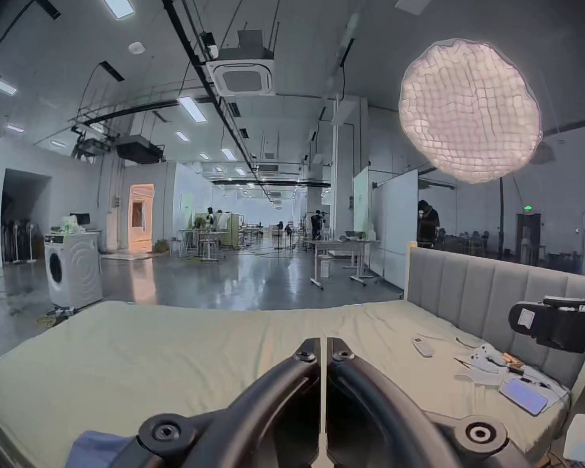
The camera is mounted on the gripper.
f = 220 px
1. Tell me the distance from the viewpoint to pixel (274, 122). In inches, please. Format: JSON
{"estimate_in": 290.7}
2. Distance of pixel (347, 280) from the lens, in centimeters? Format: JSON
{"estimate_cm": 393.1}
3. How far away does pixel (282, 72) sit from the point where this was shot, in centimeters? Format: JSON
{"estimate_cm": 495.4}
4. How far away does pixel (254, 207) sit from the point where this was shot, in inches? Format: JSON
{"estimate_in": 288.2}
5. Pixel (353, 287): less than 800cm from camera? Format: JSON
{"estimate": true}
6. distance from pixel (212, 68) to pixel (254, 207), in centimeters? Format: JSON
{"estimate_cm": 492.1}
